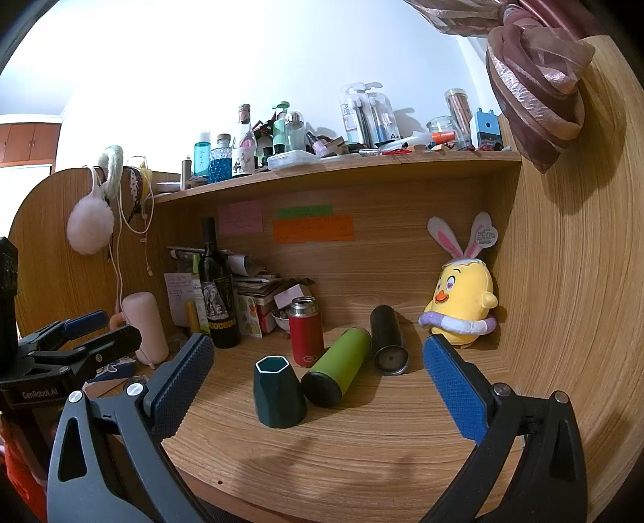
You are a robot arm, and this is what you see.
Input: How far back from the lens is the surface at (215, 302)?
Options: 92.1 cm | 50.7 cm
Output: 50.7 cm
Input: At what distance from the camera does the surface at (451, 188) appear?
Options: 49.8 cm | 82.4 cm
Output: 49.8 cm
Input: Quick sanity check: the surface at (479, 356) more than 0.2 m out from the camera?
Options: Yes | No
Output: Yes
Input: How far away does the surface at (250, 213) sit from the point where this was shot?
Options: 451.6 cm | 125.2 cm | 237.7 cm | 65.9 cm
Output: 65.9 cm
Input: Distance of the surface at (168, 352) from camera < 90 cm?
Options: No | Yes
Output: Yes
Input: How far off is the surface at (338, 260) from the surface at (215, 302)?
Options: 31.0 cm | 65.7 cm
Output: 31.0 cm
